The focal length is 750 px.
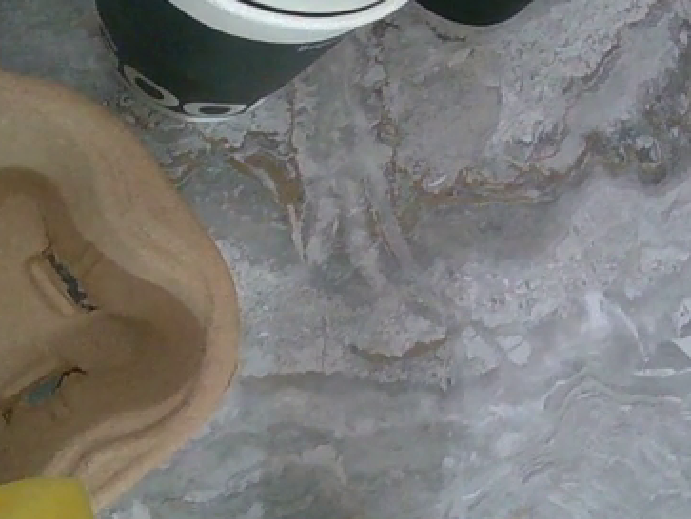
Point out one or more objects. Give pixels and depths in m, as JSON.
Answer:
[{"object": "brown pulp carrier", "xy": [4, 299], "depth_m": 0.222}]

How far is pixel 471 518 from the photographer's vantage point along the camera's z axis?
285 millimetres

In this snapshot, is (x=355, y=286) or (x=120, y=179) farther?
(x=355, y=286)

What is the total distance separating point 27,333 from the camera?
0.222 meters

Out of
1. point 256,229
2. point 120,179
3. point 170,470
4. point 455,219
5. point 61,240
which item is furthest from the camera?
point 455,219

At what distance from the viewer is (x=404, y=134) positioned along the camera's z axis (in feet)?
0.989

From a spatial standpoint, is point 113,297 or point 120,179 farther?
point 113,297

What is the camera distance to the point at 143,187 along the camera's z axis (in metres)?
0.199

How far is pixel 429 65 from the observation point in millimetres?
311

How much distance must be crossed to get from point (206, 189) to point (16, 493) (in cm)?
18.6

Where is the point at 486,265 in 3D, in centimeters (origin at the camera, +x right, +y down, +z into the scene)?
(5.8, 0.2, 30.5)

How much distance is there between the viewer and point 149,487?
0.813 ft

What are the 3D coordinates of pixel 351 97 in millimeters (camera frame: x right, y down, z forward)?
(3, -64, 295)

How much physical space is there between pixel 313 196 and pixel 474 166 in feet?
0.241

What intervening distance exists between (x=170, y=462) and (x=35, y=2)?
15.7 cm

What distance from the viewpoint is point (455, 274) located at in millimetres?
299

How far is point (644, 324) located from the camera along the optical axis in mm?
330

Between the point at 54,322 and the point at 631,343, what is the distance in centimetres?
23.5
